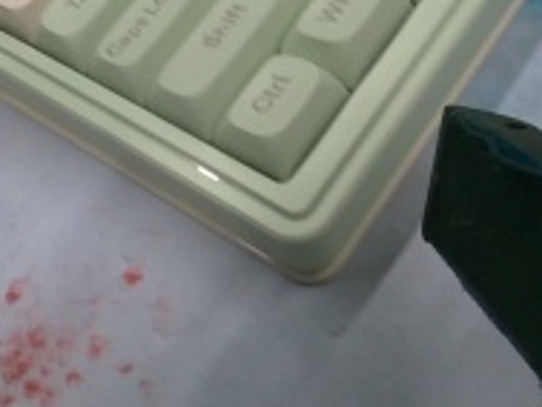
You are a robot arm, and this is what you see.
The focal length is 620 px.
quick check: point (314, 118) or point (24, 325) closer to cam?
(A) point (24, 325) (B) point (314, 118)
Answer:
B
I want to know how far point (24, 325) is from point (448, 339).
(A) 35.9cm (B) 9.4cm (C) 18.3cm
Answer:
B
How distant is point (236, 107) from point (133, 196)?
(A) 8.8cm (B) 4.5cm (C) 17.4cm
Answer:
B
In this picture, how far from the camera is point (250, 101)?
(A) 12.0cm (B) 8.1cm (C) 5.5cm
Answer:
A
